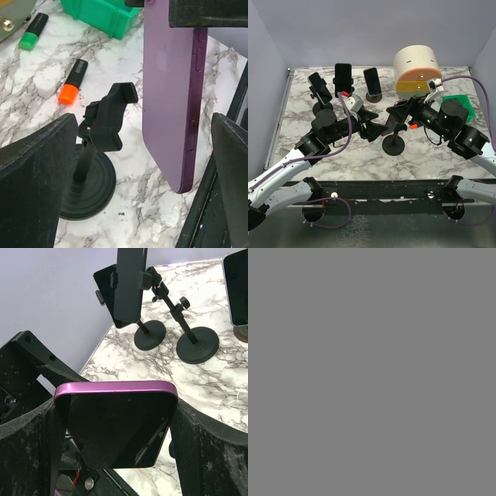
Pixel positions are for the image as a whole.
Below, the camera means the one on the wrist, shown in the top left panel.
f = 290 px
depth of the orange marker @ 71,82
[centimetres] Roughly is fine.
52
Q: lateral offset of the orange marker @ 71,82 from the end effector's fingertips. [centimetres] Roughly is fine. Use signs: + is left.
+15
